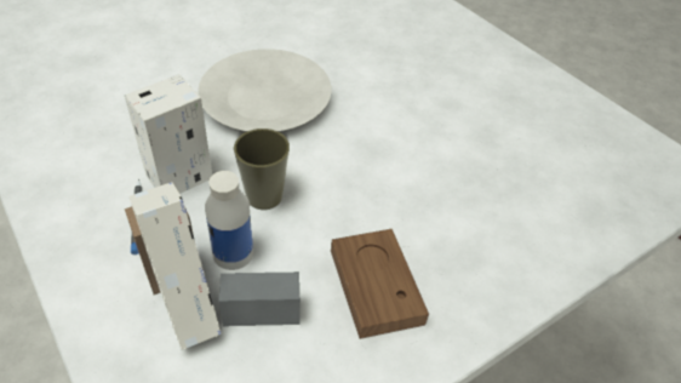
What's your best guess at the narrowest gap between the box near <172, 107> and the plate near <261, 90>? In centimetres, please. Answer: 5.7 cm.
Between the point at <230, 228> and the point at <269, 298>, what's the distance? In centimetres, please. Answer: 8.5 cm.
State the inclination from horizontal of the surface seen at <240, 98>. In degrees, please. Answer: 0 deg.
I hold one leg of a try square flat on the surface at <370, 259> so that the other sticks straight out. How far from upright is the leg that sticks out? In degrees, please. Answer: 0 deg.
